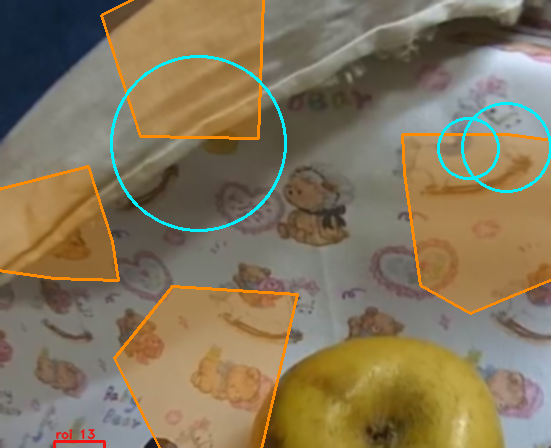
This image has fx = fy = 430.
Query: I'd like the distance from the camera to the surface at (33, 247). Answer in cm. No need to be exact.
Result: 14
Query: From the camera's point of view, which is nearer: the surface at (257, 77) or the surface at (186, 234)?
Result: surface at (257, 77)
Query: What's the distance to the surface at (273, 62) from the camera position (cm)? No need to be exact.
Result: 11
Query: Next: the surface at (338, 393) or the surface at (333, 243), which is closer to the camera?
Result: surface at (338, 393)
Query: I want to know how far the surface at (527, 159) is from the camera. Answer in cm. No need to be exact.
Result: 13
